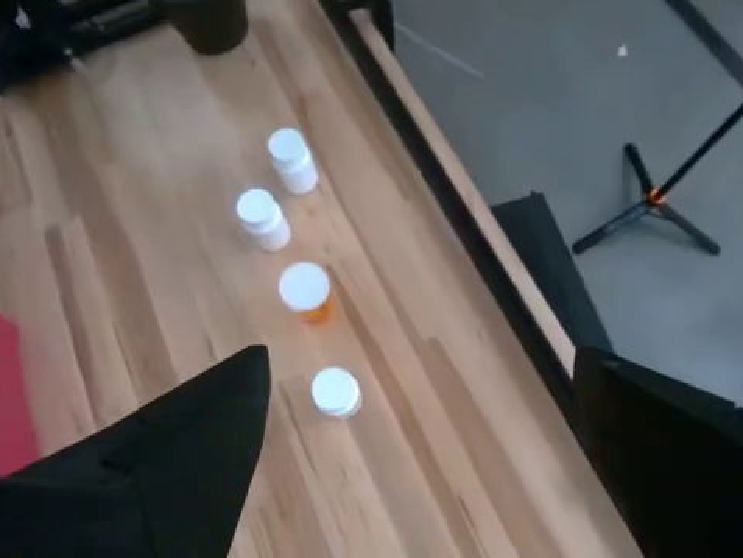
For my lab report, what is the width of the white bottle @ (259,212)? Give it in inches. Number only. 1.5
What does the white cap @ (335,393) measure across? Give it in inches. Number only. 1.5
